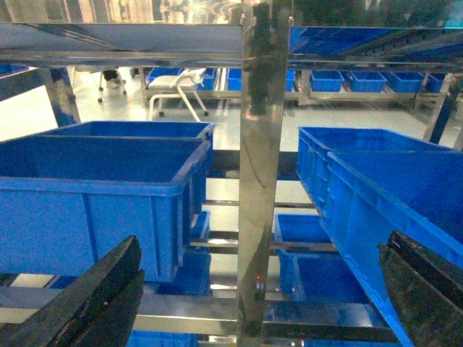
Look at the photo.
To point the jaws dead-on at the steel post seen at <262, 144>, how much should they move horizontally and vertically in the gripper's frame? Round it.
right 1 centimetre and down 4 centimetres
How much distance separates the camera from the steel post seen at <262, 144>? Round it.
28 centimetres
